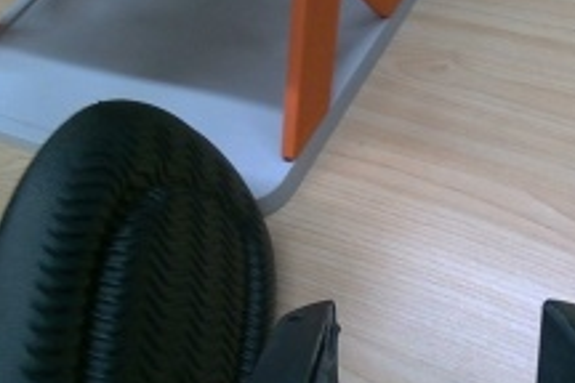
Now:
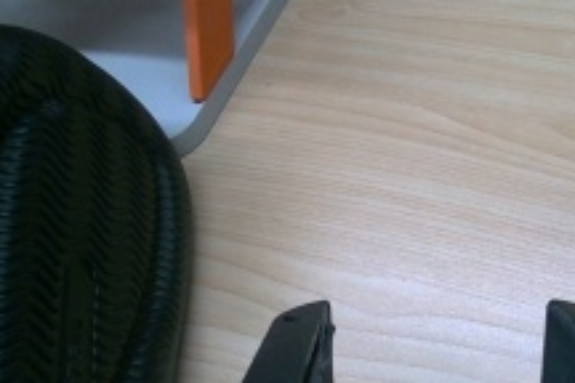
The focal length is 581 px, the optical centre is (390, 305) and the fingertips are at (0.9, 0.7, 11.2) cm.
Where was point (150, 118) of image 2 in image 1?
[243, 186]
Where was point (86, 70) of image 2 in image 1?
[187, 145]
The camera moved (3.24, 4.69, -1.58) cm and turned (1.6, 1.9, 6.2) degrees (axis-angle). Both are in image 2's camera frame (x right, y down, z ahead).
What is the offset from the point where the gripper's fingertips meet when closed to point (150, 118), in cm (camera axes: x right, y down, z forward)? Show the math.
Match in image 1: (243, 186)
Lens distortion: small
Without the rotation = (243, 186) rotated by (-1.6, -1.9, -6.2) degrees = (212, 219)
Disparity in y = 219 − 118 = 101 px
Pixels from centre = 219 − 305 = -86 px
Depth = (focal length × move down − pixels from centre × move ahead) ÷ disparity = (581 × 4.69 − (-86) × (-1.58)) ÷ 101 = (2724.89 − 135.88) ÷ 101 = 2589.01 ÷ 101 = 25.6 cm
Right of the camera = (x − centre x) × depth ÷ focal length = (150 − 390) × 25.6 ÷ 581 = -10.6 cm
Down from the camera = (y − centre y) × depth ÷ focal length = (118 − 305) × 25.6 ÷ 581 = -8.2 cm
Offset = (right, down, depth) − fingertips = (-10.6, -8.2, 25.6) − (0.9, 0.7, 11.2) = (-11.5, -8.9, 14.4) cm
Would the fingertips close on that exact spot? no
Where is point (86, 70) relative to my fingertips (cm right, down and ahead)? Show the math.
Match in image 1: (187, 145)
Lens distortion: small
Without the rotation = (187, 145) rotated by (-1.6, -1.9, -6.2) degrees = (151, 184)
Disparity in y = 184 − 70 = 114 px
Pixels from centre = 184 − 305 = -121 px
Depth = (focal length × move down − pixels from centre × move ahead) ÷ disparity = (581 × 4.69 − (-121) × (-1.58)) ÷ 114 = (2724.89 − 191.18) ÷ 114 = 2533.71 ÷ 114 = 22.2 cm
Right of the camera = (x − centre x) × depth ÷ focal length = (86 − 390) × 22.2 ÷ 581 = -11.6 cm
Down from the camera = (y − centre y) × depth ÷ focal length = (70 − 305) × 22.2 ÷ 581 = -9.0 cm
Offset = (right, down, depth) − fingertips = (-11.6, -9.0, 22.2) − (0.9, 0.7, 11.2) = (-12.5, -9.7, 11.0) cm
Would the fingertips close on that exact spot? no
